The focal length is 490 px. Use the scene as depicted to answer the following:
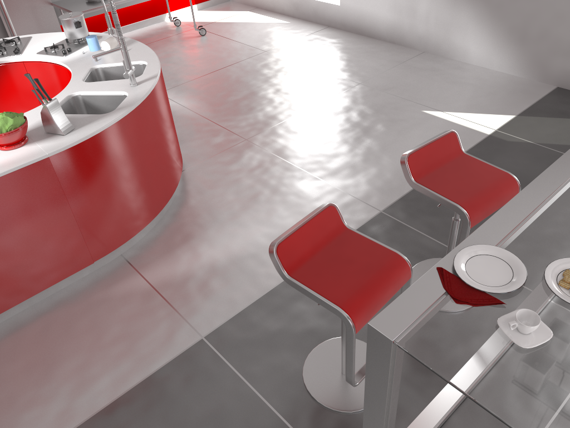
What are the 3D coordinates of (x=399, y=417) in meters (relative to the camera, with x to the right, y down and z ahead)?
(0.52, 0.92, 2.24)

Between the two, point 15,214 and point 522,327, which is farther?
point 15,214

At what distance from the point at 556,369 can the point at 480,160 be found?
4.69 ft

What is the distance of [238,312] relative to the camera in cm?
279

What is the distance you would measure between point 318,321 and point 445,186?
99 centimetres

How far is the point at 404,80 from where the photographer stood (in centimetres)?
505

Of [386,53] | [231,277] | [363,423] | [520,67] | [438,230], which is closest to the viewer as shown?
[363,423]

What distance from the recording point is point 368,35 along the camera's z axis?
6114 mm

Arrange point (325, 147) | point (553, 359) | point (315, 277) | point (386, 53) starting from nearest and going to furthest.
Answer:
1. point (553, 359)
2. point (315, 277)
3. point (325, 147)
4. point (386, 53)

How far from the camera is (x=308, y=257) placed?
202 centimetres

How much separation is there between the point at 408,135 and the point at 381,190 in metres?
0.85

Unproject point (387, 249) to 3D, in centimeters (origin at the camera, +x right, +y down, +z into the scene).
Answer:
(42, 15, 203)

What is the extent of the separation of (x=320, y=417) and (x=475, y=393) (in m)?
1.18

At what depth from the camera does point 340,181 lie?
3.72 m

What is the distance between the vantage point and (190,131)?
4528mm

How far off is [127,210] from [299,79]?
2814mm

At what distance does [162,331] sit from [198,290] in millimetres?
336

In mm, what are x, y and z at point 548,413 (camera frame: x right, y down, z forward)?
(626, 474, 1172)

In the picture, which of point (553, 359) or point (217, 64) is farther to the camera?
point (217, 64)

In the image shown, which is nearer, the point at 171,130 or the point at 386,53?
the point at 171,130

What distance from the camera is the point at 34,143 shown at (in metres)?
2.69

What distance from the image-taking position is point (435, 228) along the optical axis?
127 inches

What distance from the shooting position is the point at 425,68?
5.26m
